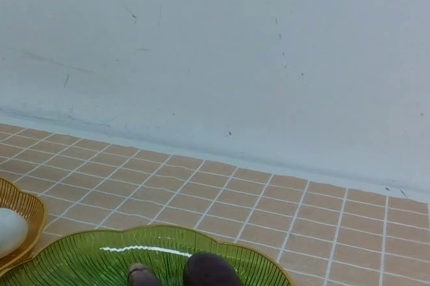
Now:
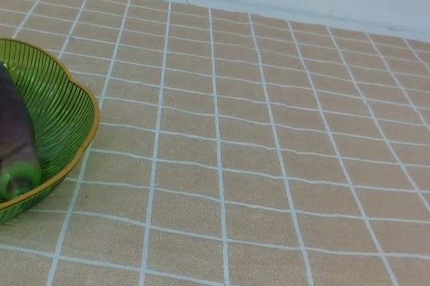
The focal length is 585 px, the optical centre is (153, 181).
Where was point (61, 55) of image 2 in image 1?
[281, 253]
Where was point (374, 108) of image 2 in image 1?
out of view
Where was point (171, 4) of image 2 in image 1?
[388, 199]
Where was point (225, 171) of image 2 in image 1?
out of view
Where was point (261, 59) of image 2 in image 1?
out of view
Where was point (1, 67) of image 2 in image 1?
[233, 273]
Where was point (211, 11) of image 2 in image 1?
out of view
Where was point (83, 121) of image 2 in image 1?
out of view
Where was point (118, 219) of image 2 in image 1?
out of view
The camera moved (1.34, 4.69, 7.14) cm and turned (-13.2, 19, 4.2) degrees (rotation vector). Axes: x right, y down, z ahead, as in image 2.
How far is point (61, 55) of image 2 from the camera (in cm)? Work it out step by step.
Same point in image 1: (281, 253)
Lens distortion: small
With the camera's turn undone = (281, 253) rotated by (13.2, -19, -4.2) degrees = (84, 114)
Shift in y = 114 - 55 = 59 px
Pixels from centre = 114 - 181 = -67 px
Depth = (focal length * move down - pixels from centre * move ahead) / shift = (585 * 4.69 - (-67) * 7.14) / 59 = (2743.65 - (-478.38)) / 59 = 3222.03 / 59 = 54.6 cm
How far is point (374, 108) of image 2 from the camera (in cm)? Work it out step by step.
Same point in image 1: out of view, so can't triangulate
Estimated depth: about 55.6 cm
